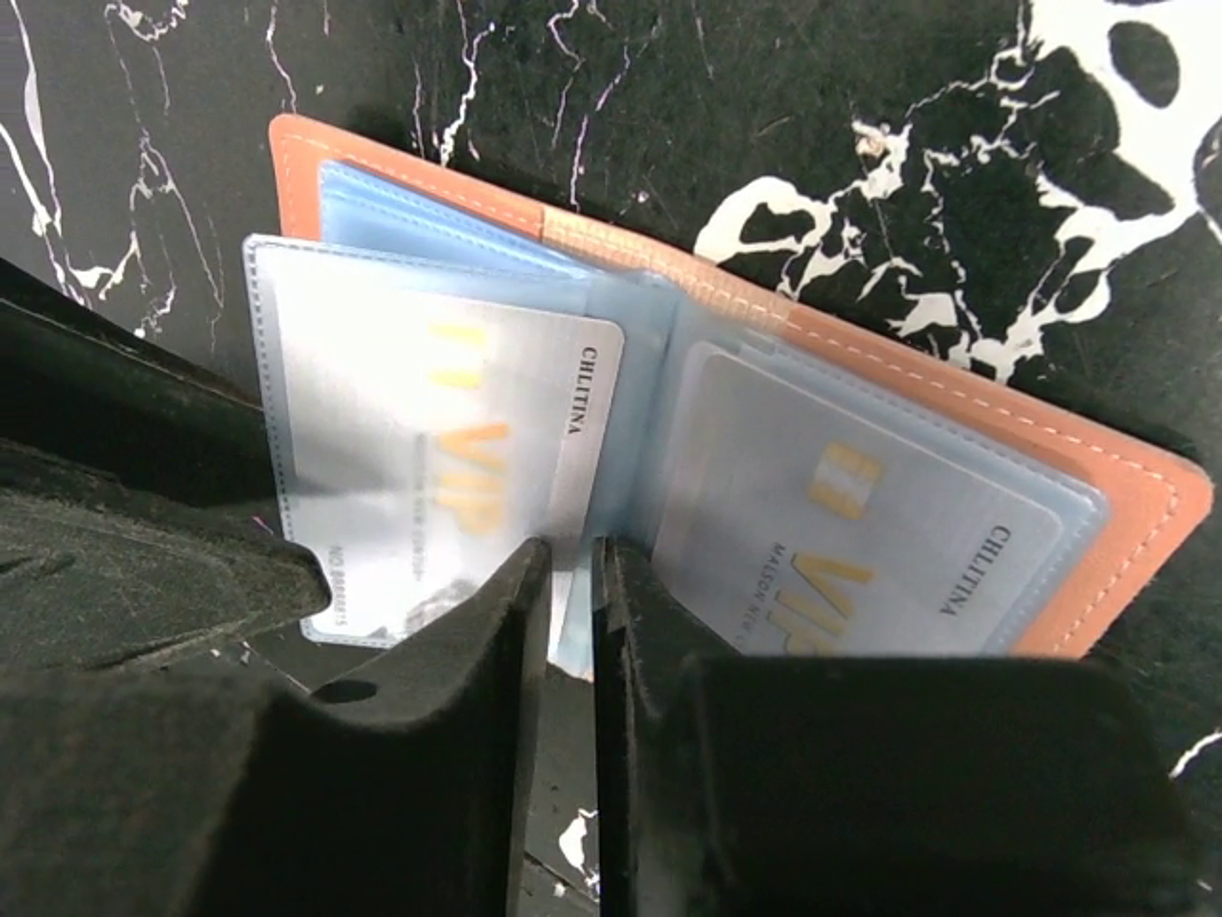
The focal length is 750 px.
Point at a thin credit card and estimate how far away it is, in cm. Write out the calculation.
Location: (804, 505)
Endpoints: (667, 484), (1062, 574)
Size in the image = √((1062 − 667)² + (574 − 484)²) = 405 px
Real size ≈ 6.0 cm
Depth = focal length × real size ÷ size in the image = 750 × 6.0 ÷ 405 = 11.1 cm
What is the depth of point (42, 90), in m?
0.18
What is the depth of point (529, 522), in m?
0.15
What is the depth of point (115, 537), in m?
0.10
